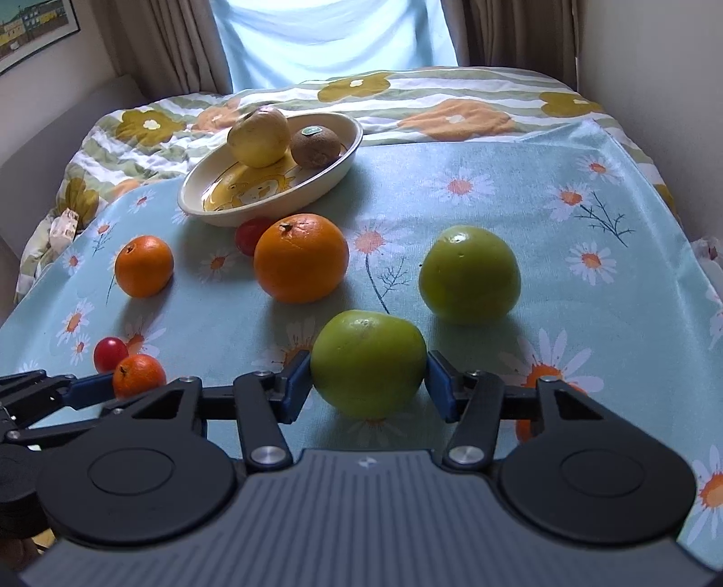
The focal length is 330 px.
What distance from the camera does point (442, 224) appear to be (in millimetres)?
248

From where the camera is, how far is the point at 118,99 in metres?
1.18

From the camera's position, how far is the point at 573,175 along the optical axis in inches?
10.35

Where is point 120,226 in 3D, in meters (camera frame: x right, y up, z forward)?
(-0.340, 0.071, 0.375)

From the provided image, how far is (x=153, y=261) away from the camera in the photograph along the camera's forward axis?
0.795ft

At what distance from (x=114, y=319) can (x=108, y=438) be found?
0.885 ft

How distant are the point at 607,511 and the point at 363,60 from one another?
1711mm

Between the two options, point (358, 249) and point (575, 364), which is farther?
point (358, 249)

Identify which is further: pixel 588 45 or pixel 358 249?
pixel 588 45

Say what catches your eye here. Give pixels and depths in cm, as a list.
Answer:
- green apple (368,363): 11.8 cm

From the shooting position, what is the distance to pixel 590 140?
0.30m

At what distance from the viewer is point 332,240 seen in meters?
0.20

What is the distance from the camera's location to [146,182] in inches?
37.12

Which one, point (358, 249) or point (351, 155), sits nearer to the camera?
point (358, 249)

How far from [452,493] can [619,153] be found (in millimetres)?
369

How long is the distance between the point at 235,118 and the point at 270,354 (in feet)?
4.00

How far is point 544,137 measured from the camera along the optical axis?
13.18 inches

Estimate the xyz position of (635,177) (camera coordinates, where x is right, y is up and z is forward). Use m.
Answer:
(0.256, 0.095, 0.233)
